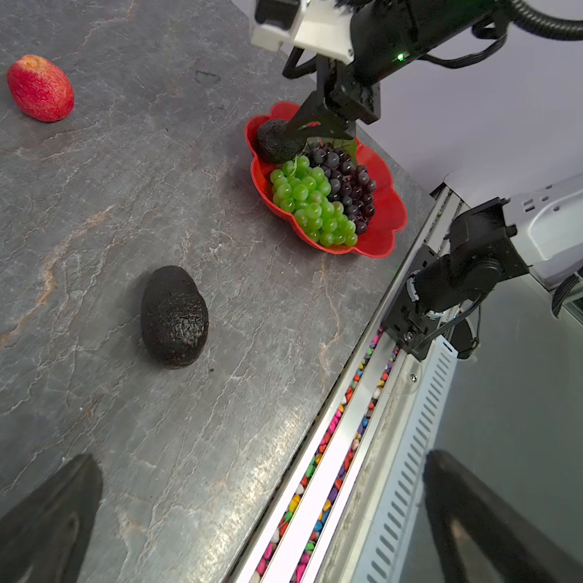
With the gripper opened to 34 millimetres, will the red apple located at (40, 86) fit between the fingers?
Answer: Nope.
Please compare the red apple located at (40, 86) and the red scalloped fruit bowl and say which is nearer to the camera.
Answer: The red apple.
